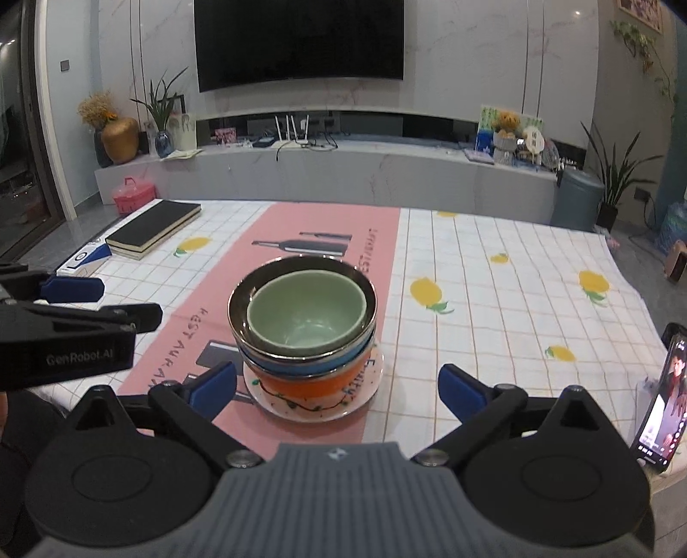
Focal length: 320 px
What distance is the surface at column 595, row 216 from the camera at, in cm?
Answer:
I'd say 119.0 cm.
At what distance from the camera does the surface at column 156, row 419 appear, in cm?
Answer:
I'd say 7.7 cm.
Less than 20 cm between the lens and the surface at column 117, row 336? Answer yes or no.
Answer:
Yes
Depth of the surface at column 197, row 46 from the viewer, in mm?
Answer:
Its depth is about 1367 mm.
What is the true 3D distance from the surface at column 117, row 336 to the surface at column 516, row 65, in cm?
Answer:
Around 197.3 cm, point to point.
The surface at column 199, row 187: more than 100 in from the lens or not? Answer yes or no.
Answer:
No
